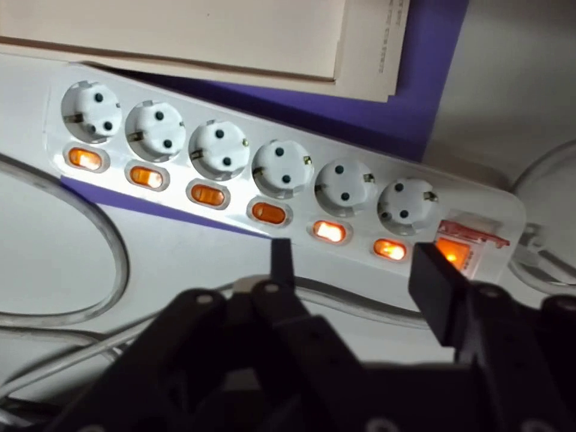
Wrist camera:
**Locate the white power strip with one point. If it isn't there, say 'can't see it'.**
(300, 206)

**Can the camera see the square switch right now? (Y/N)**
Y

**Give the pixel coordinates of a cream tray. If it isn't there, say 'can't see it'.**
(366, 60)

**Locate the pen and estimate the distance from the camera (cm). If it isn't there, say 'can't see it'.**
can't see it

